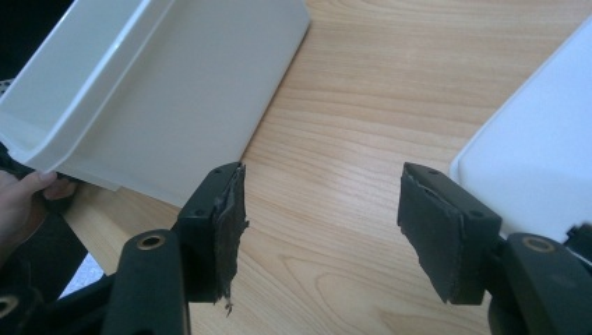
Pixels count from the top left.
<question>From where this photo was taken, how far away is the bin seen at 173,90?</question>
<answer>7.7 inches.</answer>
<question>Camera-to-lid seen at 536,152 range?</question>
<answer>5.1 inches.</answer>
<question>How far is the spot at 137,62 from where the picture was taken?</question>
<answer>6.8 inches.</answer>
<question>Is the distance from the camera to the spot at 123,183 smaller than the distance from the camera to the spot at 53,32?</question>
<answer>Yes.</answer>
